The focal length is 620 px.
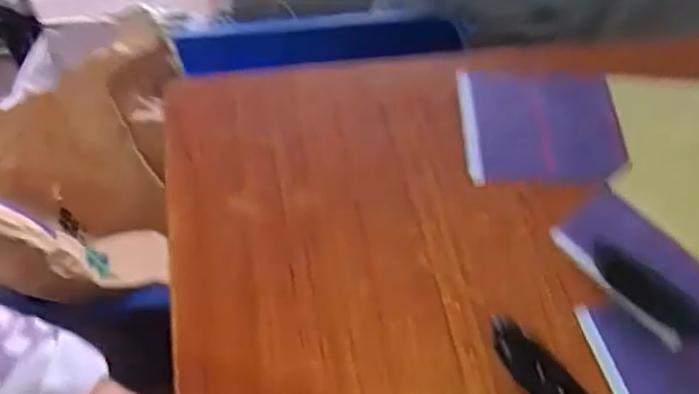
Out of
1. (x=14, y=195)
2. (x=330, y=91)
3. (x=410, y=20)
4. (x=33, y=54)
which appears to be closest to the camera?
(x=330, y=91)

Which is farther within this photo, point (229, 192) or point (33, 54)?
point (33, 54)

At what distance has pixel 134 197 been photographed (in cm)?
76.2

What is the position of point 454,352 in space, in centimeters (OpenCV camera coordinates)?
(5.9, 8.7, 34.8)

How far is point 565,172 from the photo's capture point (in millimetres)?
446

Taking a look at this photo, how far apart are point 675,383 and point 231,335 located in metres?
0.26

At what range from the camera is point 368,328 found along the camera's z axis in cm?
35.3

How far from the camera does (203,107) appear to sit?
427mm

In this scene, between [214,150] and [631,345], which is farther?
[214,150]

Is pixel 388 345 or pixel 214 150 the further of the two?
pixel 214 150

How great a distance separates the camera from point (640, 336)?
14.64 inches

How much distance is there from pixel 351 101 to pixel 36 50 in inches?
20.87

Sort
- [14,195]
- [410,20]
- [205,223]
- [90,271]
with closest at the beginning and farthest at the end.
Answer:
[205,223] → [90,271] → [14,195] → [410,20]

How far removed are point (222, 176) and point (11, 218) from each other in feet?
0.94

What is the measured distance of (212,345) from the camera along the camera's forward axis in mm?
340

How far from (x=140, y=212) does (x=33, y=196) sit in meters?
0.12

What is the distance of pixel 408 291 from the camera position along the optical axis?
37.1 centimetres

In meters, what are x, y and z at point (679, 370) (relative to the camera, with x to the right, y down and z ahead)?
(0.192, 0.101, 0.359)

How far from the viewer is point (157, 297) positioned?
0.65 m

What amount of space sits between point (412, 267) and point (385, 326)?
1.67 inches

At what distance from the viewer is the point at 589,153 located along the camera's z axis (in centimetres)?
44.0

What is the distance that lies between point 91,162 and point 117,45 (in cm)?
13.6

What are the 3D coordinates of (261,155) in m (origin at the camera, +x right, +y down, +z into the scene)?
(-0.059, -0.028, 0.421)
